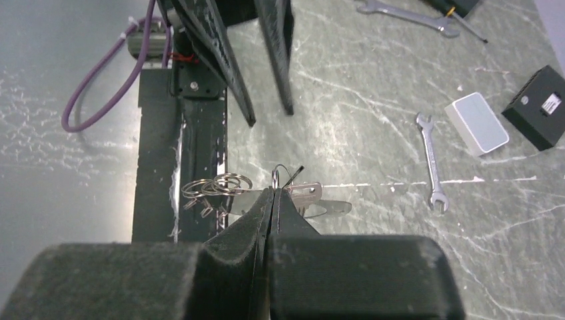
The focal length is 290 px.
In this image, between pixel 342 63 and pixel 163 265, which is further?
pixel 342 63

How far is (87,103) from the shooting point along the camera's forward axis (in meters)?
0.407

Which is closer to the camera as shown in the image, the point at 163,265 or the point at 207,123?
the point at 163,265

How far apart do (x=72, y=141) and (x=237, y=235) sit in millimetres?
412

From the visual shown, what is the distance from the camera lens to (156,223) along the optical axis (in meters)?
0.375

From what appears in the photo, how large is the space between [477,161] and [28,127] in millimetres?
689

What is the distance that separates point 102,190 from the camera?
37.5 centimetres

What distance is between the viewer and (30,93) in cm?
39.6

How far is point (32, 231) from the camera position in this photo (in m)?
0.347

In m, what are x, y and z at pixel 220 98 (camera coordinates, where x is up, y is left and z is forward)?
(0.093, 0.103, 0.446)

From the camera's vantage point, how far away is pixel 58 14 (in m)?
0.438

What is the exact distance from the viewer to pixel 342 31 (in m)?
0.534

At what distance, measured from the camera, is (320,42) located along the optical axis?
51.7 centimetres

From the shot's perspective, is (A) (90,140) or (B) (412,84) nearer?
(A) (90,140)

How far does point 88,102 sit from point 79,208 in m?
0.151

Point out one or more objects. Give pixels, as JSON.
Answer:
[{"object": "flat silver key", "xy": [308, 192]}, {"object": "keyring", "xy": [216, 186]}]

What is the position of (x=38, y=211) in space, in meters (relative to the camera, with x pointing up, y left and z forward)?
(-0.065, 0.310, 0.355)

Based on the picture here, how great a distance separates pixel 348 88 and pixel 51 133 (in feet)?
1.464
